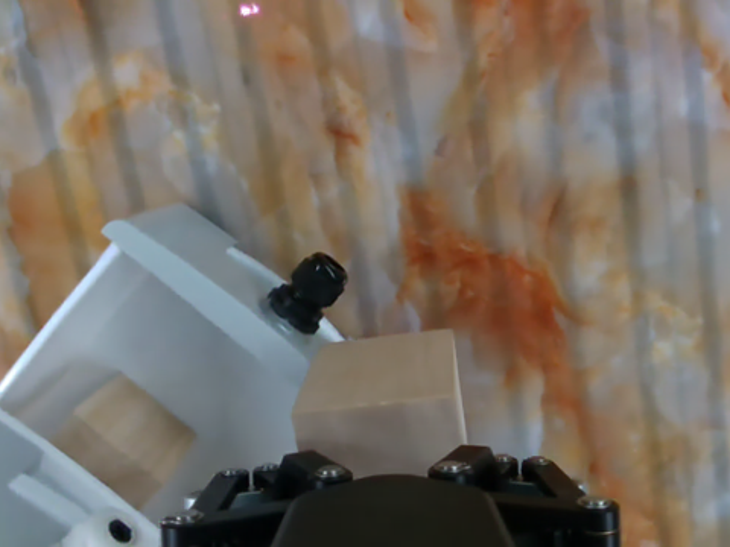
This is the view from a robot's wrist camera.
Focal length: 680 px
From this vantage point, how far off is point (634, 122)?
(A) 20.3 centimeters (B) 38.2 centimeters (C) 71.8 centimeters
(B)

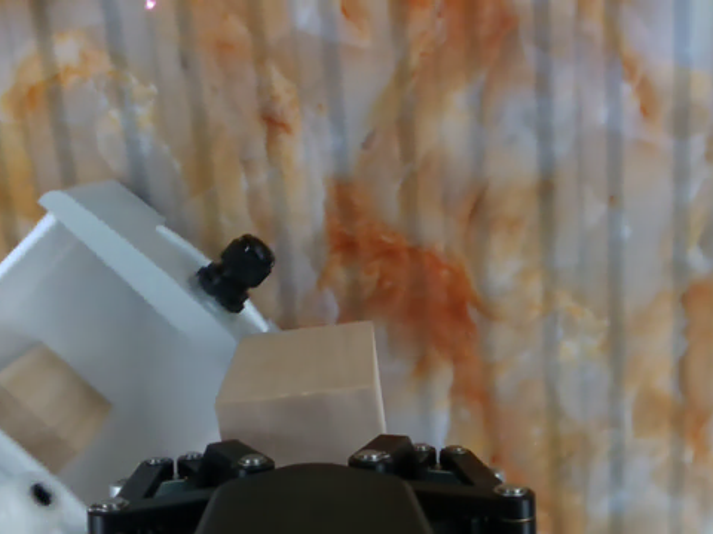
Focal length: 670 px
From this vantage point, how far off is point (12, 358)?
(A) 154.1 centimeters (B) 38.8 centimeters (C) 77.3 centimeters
(B)

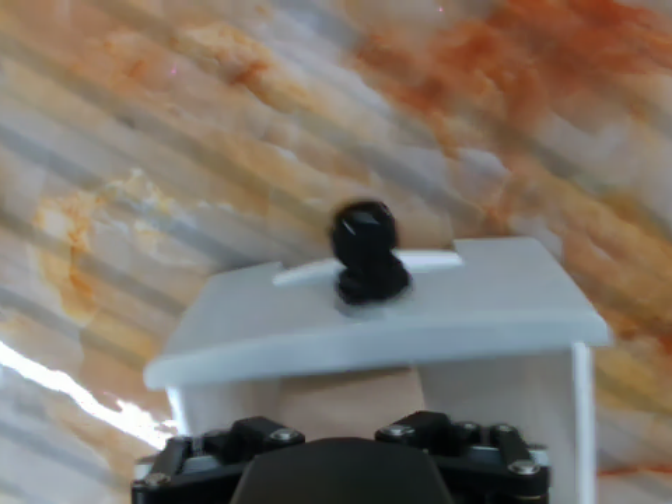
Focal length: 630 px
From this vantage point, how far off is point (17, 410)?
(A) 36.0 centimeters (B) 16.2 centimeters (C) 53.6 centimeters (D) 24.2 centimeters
(A)

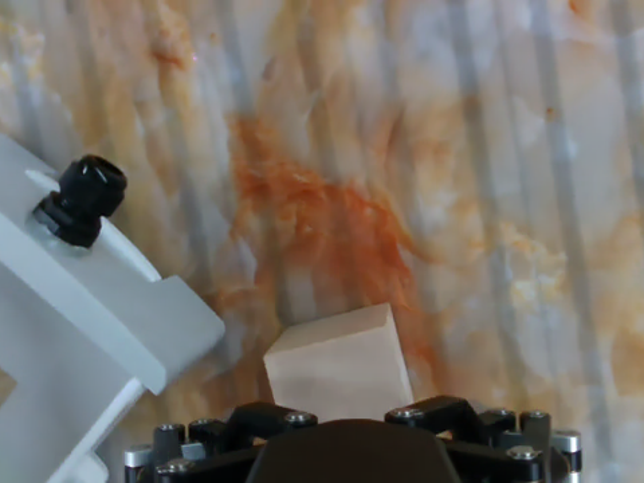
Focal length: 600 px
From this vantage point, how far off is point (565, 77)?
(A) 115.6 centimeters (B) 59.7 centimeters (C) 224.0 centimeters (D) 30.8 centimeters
(D)

